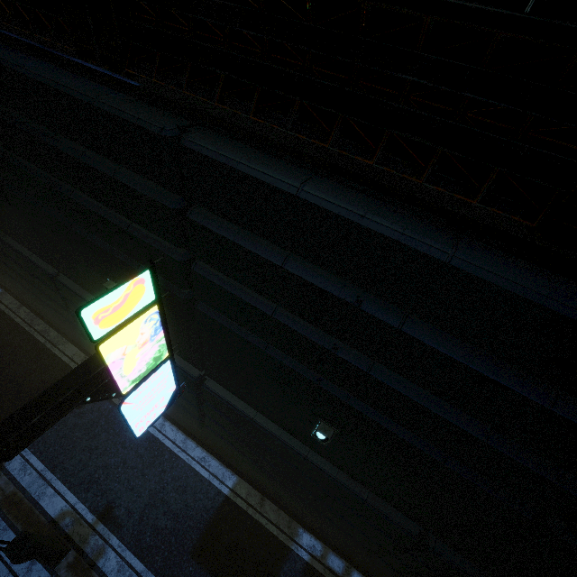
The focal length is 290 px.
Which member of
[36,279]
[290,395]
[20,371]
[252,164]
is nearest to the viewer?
[252,164]

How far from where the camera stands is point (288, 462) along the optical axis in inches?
290

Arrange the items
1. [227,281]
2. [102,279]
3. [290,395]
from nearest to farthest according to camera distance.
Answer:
[227,281], [290,395], [102,279]

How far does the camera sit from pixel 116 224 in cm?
504

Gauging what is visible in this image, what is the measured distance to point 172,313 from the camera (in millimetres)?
6387

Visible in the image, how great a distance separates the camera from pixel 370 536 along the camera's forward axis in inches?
282

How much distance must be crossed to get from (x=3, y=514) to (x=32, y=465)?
1.39 m

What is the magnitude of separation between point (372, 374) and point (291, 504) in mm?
9057

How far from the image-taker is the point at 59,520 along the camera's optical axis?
31.2 feet

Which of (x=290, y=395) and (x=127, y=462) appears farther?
(x=127, y=462)

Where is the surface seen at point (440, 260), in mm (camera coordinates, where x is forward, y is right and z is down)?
(2480, 1306, -244)

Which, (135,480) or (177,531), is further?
(135,480)

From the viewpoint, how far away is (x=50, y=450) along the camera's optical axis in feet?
35.3

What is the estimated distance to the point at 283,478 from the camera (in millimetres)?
8180

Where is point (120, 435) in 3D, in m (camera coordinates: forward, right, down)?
(11.46, -6.68, 5.86)

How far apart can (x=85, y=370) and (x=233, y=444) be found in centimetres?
477

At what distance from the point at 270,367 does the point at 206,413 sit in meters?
4.72

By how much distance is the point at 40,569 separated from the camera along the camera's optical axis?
870cm

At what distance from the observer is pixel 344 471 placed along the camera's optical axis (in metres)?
6.36

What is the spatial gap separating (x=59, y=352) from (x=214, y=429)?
9484 mm

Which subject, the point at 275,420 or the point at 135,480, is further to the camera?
the point at 135,480

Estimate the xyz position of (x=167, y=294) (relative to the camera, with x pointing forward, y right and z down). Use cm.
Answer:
(536, -225, 11)

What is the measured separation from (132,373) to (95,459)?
26.8ft
